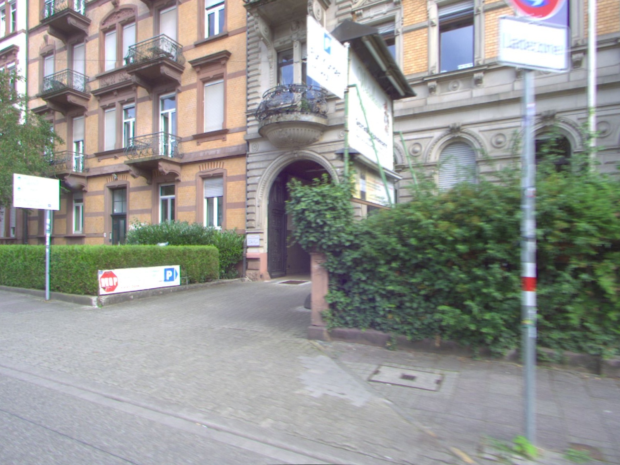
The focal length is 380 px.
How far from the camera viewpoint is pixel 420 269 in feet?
16.8

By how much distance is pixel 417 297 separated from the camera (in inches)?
199

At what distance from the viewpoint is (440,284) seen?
4.86m

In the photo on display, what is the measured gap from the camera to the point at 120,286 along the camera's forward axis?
30.6ft

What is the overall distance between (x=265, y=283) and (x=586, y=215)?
958 centimetres

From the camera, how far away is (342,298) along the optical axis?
18.1 ft

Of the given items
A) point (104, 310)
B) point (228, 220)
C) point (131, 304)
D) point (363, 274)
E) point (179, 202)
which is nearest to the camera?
point (363, 274)

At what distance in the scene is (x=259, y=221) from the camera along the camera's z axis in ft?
44.5

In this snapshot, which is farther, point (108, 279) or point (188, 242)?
point (188, 242)

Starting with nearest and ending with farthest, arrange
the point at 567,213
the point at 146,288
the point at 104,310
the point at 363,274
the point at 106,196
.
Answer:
the point at 567,213
the point at 363,274
the point at 104,310
the point at 146,288
the point at 106,196

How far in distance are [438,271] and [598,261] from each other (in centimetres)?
171

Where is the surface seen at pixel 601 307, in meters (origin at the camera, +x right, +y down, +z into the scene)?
(3.21, 0.79, 4.18)

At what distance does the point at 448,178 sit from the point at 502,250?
6839mm

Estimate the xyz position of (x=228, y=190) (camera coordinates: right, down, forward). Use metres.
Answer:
(-3.05, -1.54, 14.34)

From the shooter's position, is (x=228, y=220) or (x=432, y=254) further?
(x=228, y=220)

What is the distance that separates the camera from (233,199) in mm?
14263

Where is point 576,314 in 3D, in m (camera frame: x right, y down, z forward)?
(2.99, 0.88, 4.27)

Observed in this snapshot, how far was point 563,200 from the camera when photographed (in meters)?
4.18

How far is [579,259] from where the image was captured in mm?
4206

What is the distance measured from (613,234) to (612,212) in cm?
23

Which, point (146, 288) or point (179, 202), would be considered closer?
point (146, 288)

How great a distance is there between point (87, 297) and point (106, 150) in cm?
1156

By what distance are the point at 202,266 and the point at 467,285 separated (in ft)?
28.8
